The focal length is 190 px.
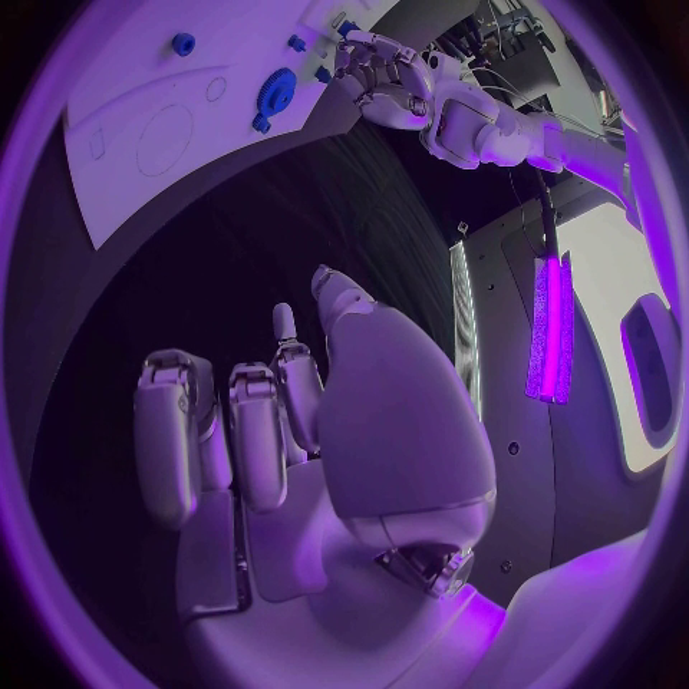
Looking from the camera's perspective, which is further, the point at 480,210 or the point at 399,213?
the point at 480,210

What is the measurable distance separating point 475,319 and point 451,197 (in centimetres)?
187.6

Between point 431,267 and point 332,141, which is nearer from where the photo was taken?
point 332,141

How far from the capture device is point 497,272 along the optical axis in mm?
2028

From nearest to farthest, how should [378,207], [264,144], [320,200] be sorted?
[264,144] < [320,200] < [378,207]

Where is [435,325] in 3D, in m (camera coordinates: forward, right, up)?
(1.601, 0.864, 0.136)

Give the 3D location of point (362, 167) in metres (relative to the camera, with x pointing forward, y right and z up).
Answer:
(1.318, 0.193, 1.145)

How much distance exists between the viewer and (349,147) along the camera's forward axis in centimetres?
126.1

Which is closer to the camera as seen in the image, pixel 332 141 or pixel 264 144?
pixel 264 144

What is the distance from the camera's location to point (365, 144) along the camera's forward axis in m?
1.516

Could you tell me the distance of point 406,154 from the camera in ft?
7.736

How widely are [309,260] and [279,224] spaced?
0.167m

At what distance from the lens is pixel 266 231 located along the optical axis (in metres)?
0.630

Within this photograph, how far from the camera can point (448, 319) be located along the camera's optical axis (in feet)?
6.481

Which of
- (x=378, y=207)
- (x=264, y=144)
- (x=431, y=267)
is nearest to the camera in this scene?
(x=264, y=144)

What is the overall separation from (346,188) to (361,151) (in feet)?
2.245

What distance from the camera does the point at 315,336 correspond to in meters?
0.686

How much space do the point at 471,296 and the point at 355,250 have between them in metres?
2.144

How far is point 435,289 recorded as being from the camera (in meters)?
1.847

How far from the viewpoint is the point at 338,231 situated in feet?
3.012

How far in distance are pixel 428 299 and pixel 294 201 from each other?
133.2cm

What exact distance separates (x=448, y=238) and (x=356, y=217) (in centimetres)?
297.2

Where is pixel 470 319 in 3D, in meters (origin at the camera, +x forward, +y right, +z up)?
(2.045, 1.602, 0.242)
